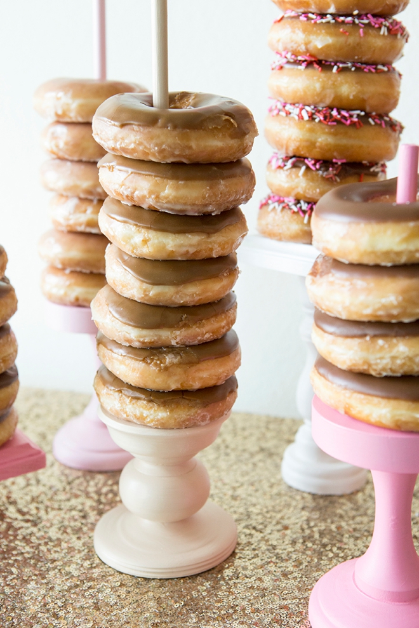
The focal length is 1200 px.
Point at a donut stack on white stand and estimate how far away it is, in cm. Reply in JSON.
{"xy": [167, 320], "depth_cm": 67.4}
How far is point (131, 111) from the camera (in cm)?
65.1
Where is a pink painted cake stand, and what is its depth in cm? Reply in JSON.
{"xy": [86, 427], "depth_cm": 89.9}
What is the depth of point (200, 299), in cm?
67.6
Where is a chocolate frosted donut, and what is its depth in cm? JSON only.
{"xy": [175, 128], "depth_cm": 64.3}
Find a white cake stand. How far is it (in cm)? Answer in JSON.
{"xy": [303, 447], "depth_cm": 85.0}
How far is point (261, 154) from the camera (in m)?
0.937
